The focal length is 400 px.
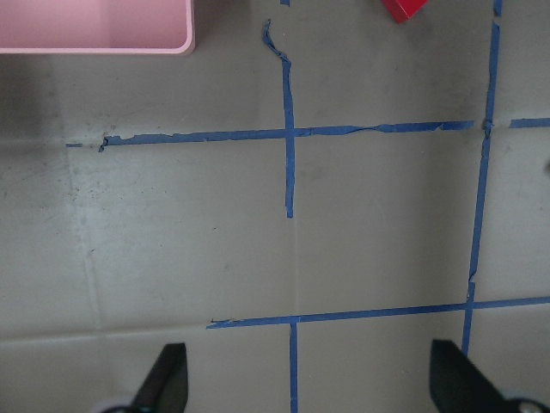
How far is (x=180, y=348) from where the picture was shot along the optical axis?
0.139m

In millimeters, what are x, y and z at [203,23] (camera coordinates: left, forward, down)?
(78, 426, -195)

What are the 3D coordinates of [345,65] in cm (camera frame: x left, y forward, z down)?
(-7.6, 44.8, -15.8)

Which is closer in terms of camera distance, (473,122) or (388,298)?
(473,122)

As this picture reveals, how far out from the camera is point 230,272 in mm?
499

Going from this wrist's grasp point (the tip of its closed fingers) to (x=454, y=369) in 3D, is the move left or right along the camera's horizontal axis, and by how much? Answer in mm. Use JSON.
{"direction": "right", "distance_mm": 44}

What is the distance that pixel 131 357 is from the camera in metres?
0.518

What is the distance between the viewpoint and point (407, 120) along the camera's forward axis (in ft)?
1.536

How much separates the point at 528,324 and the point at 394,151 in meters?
0.320

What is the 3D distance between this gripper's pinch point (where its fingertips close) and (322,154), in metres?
0.335

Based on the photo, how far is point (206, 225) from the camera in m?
0.482

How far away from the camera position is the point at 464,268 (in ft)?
1.713

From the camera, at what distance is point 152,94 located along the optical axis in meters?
0.440

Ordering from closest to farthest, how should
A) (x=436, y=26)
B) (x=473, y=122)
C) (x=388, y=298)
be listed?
(x=436, y=26) < (x=473, y=122) < (x=388, y=298)

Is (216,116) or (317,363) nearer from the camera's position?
(216,116)

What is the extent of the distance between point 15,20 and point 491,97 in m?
0.530

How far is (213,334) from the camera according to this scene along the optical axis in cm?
51.9

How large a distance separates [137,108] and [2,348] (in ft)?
1.153

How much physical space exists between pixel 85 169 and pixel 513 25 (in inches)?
20.20

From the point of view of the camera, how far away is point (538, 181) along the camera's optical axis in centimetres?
50.0

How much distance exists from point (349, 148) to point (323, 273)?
0.525 ft

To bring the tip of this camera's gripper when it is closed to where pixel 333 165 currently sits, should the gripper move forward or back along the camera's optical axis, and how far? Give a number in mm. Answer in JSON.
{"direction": "forward", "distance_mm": 315}

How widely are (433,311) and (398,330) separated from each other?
0.053 meters

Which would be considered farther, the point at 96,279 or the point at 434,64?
the point at 96,279

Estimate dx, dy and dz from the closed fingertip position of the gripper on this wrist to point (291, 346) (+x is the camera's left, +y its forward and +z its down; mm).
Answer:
(-8, 372, 128)

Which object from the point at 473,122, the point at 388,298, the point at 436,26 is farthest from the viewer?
the point at 388,298

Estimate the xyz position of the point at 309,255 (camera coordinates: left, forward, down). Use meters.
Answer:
(-0.041, 0.502, 0.062)
